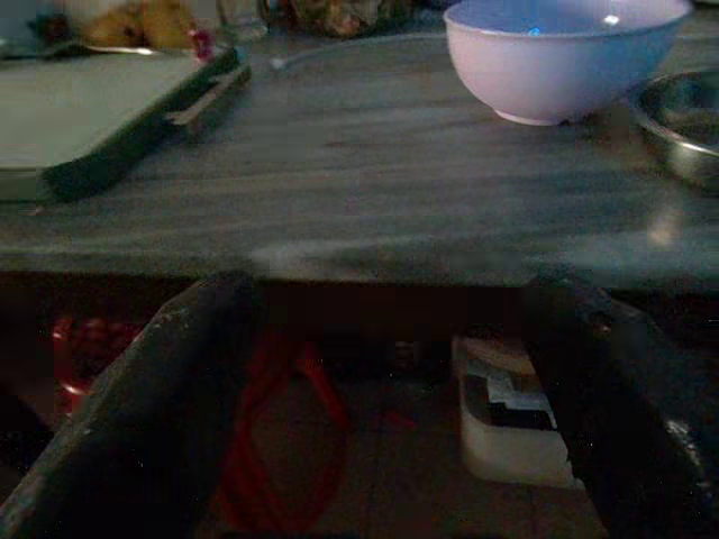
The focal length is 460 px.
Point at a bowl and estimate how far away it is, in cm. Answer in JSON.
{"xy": [545, 61], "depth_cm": 23.0}
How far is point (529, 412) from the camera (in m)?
0.68
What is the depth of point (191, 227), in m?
0.22
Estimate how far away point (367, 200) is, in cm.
22.1
